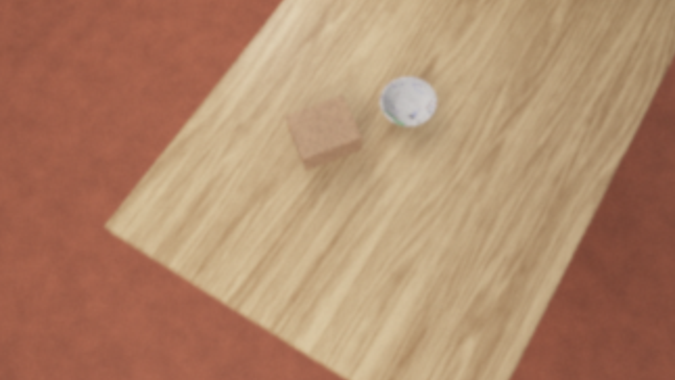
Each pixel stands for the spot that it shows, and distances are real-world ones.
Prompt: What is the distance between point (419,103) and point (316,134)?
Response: 17.0cm

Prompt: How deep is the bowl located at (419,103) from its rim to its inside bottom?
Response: 2.0cm

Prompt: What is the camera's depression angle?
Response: 66 deg

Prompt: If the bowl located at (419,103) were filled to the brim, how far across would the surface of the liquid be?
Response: 7.8cm

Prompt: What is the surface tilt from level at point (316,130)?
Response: 0 deg

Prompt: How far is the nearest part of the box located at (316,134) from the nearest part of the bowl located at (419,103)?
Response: 4.7cm

